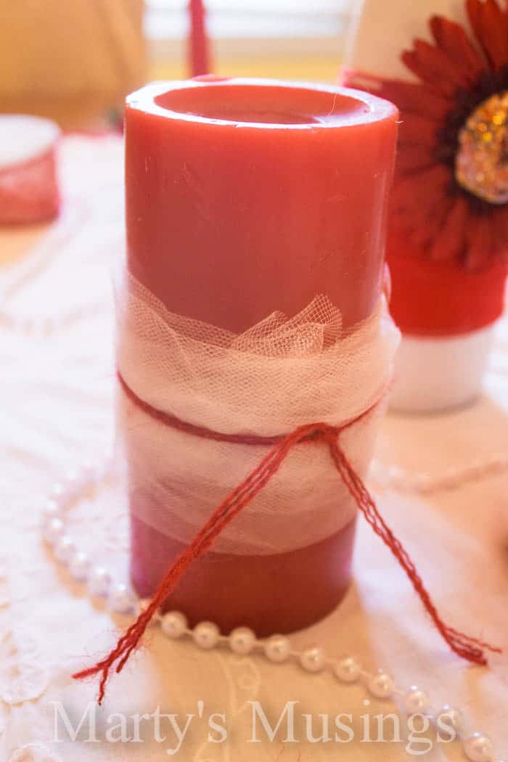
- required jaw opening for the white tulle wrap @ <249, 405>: 77 millimetres.
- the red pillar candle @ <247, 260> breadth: 71 millimetres.
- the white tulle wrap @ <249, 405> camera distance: 341 millimetres.
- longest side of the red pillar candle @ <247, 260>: 152 millimetres.
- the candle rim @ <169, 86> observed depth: 356 millimetres.
